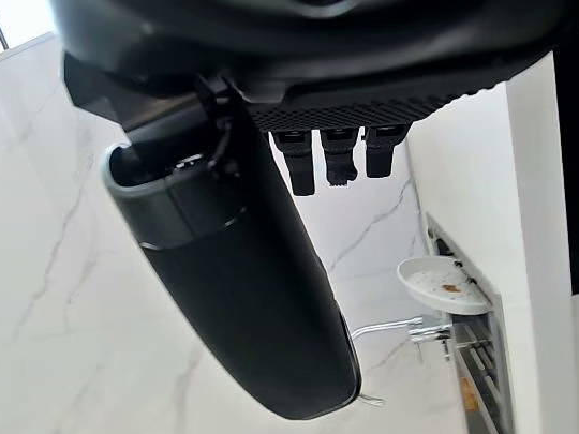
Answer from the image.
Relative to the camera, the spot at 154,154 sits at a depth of 2.5in.
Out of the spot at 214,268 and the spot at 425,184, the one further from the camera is the spot at 425,184.
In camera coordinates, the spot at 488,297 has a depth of 17.9in.
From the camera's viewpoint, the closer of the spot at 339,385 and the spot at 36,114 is the spot at 339,385.
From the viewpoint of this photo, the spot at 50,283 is 37.4in away.
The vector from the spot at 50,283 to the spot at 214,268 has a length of 44.0in.
